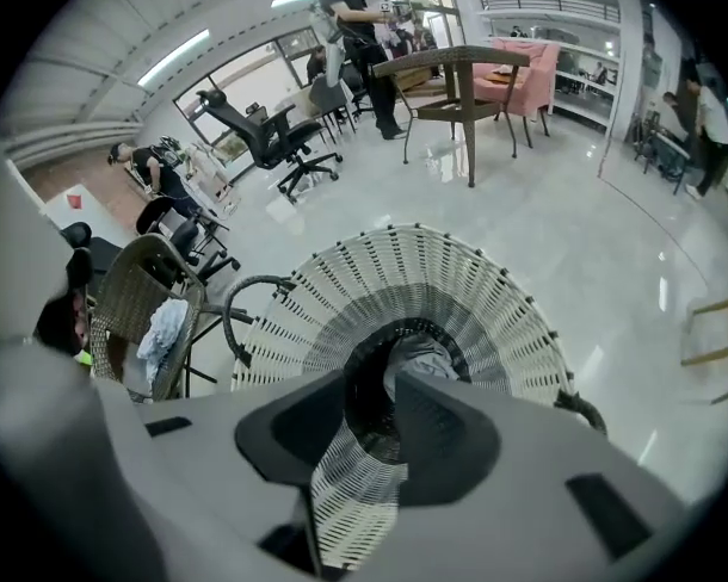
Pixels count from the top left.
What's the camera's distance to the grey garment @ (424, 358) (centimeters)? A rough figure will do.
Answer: about 45 cm
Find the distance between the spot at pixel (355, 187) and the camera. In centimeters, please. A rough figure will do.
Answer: about 110 cm
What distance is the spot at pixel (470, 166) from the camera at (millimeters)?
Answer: about 685 mm
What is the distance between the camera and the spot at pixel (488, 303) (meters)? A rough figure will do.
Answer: about 0.21 m
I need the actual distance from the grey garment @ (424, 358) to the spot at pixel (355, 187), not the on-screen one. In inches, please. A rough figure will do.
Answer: about 44 in
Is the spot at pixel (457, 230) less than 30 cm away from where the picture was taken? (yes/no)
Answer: no
